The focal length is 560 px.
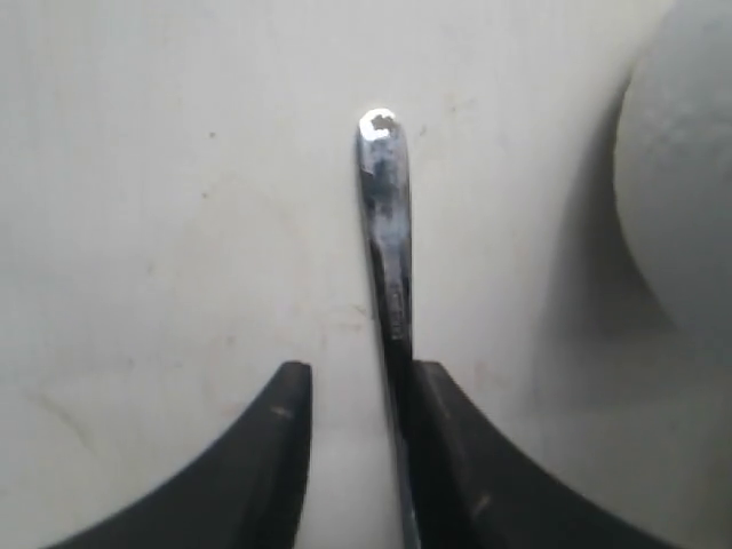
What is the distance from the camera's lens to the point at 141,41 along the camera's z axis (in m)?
0.106

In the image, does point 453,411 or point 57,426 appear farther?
point 57,426

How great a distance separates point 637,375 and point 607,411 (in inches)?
0.43

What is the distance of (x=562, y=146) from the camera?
120 mm

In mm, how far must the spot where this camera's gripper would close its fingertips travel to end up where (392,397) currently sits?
9

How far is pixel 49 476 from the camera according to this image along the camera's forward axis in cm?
12.3

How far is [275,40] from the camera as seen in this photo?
0.109 meters

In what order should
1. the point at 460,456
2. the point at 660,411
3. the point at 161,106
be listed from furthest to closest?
1. the point at 660,411
2. the point at 161,106
3. the point at 460,456

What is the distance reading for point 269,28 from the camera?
108mm

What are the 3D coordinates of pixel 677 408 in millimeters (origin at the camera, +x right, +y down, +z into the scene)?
(76, 38, 138)

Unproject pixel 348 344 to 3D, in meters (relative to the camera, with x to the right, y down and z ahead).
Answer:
(-0.004, 0.021, 0.124)

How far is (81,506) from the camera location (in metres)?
0.125

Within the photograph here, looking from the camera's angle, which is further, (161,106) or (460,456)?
(161,106)

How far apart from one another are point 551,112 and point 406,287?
47 mm

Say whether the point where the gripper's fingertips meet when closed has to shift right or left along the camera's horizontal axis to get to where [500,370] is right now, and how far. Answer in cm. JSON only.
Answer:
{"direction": "right", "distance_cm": 3.2}

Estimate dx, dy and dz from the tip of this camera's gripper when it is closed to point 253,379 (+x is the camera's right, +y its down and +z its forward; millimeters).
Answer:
(-24, -4, 3)

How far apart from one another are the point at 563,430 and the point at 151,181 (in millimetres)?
109

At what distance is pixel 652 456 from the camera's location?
0.460 ft

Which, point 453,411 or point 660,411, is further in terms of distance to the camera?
point 660,411

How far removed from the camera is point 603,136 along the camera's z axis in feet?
0.397

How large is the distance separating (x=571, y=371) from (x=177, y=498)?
9.5cm

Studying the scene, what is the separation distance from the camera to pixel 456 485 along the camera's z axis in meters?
0.075

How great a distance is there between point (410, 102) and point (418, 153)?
0.010 m

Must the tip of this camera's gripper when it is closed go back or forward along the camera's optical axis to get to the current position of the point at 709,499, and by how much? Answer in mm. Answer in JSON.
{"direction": "forward", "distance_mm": 25}

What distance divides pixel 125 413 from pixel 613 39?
0.423 ft

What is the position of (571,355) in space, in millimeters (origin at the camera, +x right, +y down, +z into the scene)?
(48, 24, 131)

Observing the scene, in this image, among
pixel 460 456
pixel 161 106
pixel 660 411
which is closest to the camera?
pixel 460 456
